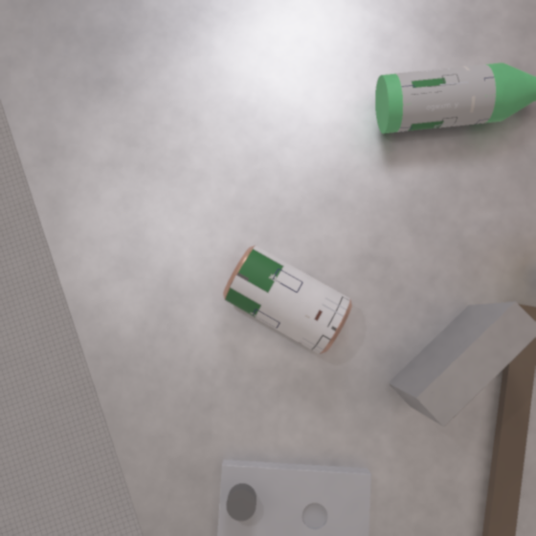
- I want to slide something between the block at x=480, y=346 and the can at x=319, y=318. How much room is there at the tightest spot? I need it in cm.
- 8.0 centimetres
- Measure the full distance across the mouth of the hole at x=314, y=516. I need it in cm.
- 2.6 centimetres
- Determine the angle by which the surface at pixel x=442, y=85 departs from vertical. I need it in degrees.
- 87 deg
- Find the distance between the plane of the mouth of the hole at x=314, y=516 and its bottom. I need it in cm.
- 0.5 centimetres
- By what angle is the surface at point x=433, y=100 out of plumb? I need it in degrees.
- 65 deg
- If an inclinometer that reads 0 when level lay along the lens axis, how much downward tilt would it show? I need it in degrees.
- 84 deg
